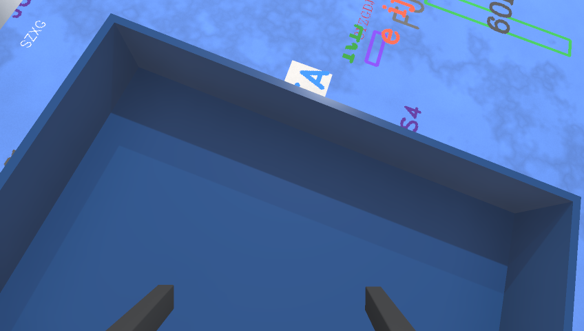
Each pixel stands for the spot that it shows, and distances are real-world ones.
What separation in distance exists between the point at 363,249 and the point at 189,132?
133mm

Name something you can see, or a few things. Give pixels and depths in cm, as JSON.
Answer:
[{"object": "tray", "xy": [262, 207], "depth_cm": 20.5}]

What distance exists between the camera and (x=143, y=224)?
0.193 m

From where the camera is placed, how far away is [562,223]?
0.186 m

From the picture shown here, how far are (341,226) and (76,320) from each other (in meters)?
0.155

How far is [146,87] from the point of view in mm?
218

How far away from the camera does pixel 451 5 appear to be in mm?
277

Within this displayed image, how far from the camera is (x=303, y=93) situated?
0.601 feet

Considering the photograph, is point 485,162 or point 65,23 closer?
point 485,162

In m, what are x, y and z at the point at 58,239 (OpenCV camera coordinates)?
(-0.131, 0.041, 0.185)

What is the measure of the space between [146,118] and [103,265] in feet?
0.298

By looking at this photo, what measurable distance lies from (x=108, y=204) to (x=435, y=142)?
0.191 m

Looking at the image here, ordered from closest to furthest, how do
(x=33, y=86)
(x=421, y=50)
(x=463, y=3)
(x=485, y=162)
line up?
(x=485, y=162)
(x=33, y=86)
(x=421, y=50)
(x=463, y=3)

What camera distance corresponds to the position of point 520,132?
24.8cm

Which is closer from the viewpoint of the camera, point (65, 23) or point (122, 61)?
point (122, 61)

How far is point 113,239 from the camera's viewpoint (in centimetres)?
18.9

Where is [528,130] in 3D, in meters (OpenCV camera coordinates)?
(0.179, -0.026, 0.250)

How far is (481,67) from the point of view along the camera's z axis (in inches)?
10.31
